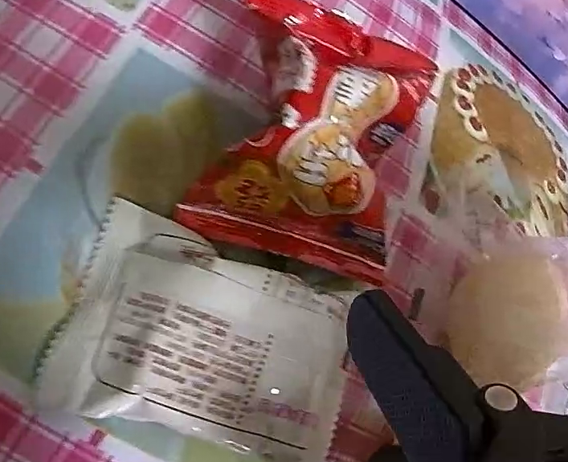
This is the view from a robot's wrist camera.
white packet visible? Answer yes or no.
yes
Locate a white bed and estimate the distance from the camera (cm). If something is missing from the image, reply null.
null
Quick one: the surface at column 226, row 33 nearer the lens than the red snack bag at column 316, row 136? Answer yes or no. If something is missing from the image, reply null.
no
